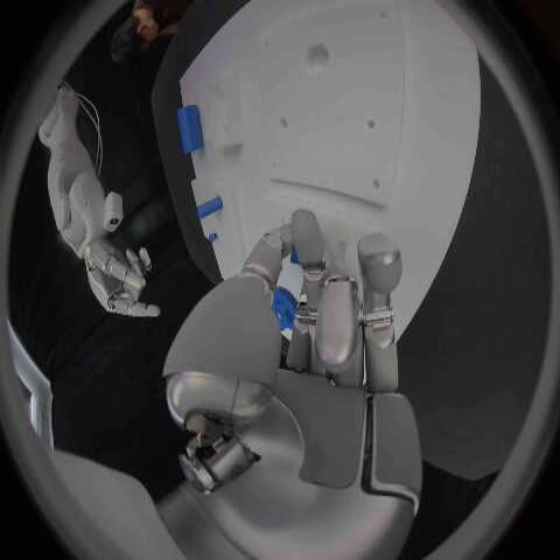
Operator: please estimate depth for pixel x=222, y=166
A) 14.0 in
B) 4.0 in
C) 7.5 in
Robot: C
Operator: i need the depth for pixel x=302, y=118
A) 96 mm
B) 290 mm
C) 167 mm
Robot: A
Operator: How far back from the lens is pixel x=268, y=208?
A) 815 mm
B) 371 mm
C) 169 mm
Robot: C
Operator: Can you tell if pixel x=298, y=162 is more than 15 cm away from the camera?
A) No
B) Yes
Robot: A
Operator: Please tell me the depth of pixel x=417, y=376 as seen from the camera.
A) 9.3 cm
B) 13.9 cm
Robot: B
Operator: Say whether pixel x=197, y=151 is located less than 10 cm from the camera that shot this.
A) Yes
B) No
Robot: B
